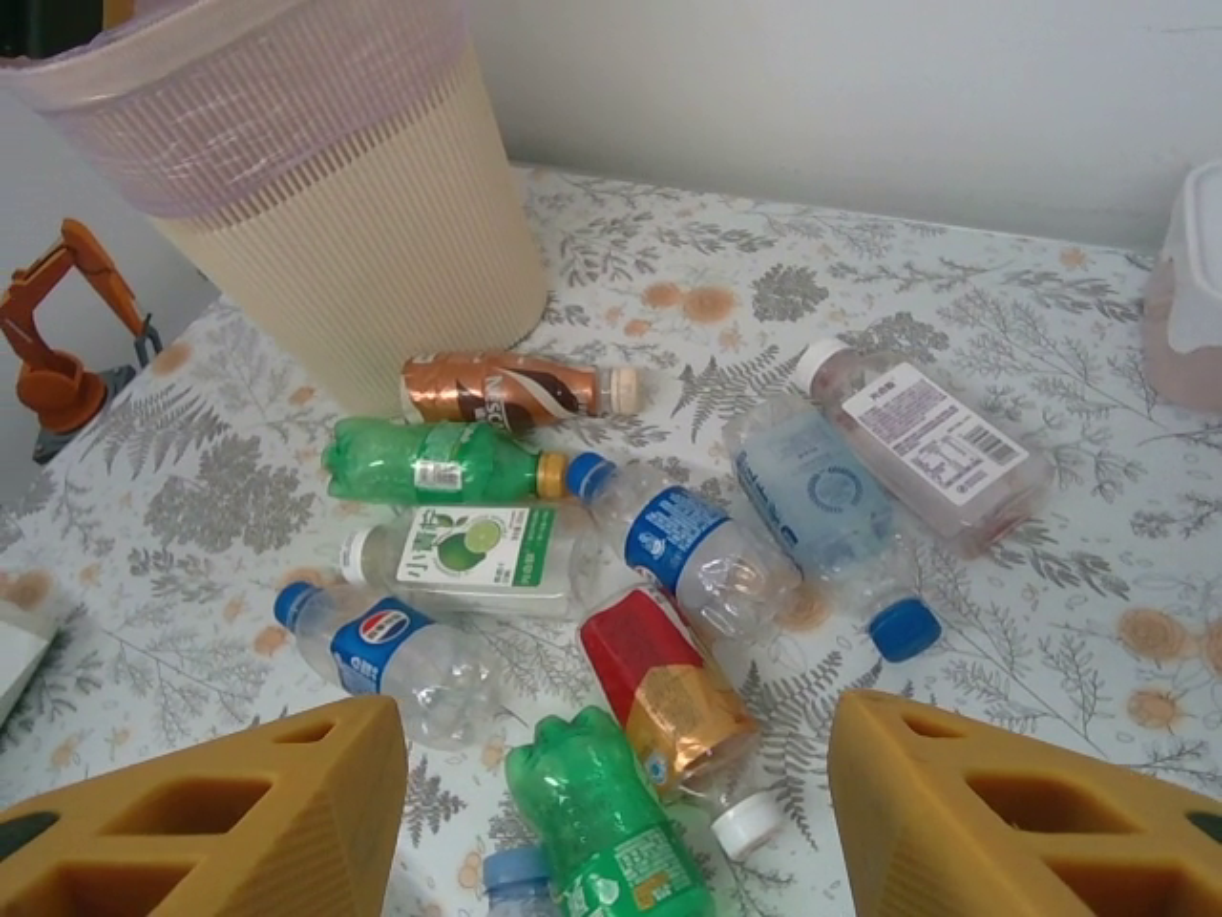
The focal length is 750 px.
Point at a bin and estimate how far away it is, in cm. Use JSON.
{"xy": [327, 172], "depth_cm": 42.3}
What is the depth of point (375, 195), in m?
0.448
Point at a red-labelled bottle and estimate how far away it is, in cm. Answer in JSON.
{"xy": [669, 698], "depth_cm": 35.5}
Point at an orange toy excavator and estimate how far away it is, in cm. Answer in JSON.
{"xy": [63, 396], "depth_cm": 72.3}
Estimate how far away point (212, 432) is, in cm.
63.0
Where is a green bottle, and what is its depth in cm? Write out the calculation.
Pixel: (602, 812)
Endpoints: (544, 854), (659, 802)
Size in the image = √((659 - 544)² + (854 - 802)²) = 126 px
Physical size ≈ 5.7 cm
Depth = focal length · physical size / size in the image = 750 · 5.7 / 126 = 33.9 cm
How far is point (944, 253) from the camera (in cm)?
55.7
